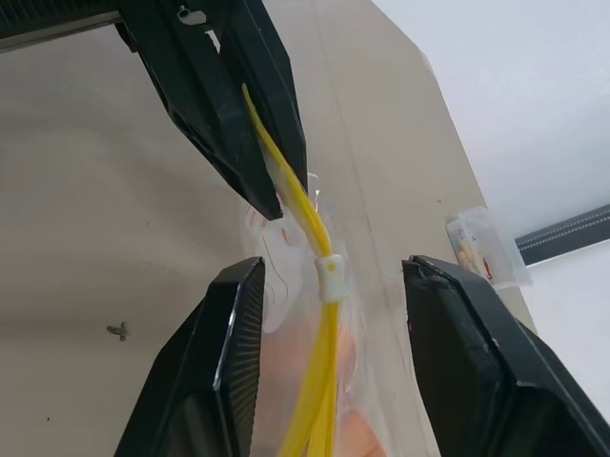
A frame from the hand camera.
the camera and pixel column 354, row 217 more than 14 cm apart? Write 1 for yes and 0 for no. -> 1
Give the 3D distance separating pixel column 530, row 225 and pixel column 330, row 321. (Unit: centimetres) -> 83.7 cm
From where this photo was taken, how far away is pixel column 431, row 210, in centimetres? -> 47.0 cm
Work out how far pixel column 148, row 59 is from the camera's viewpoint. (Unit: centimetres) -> 10.2 cm
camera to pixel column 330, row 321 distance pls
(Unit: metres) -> 0.098 m
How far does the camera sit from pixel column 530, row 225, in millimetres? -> 784 mm
